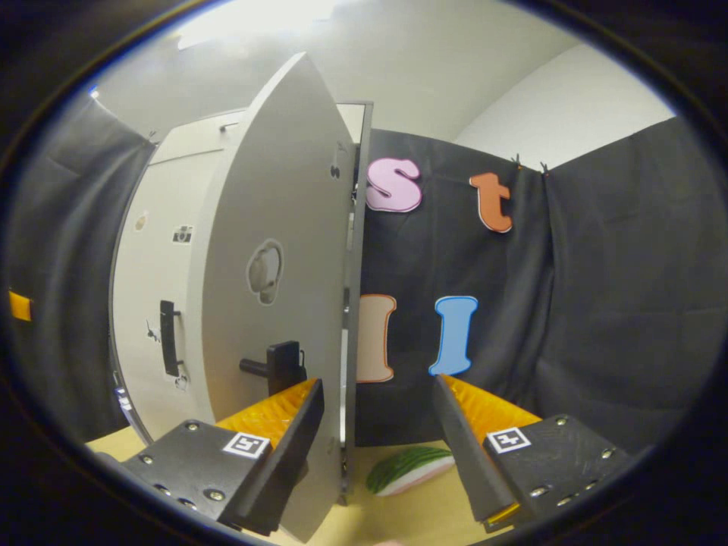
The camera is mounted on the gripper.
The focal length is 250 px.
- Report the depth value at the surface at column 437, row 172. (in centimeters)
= 78.6
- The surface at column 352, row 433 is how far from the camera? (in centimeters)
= 32.5
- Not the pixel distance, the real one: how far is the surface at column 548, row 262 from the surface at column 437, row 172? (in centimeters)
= 60.9
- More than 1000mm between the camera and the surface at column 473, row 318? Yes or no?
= No.
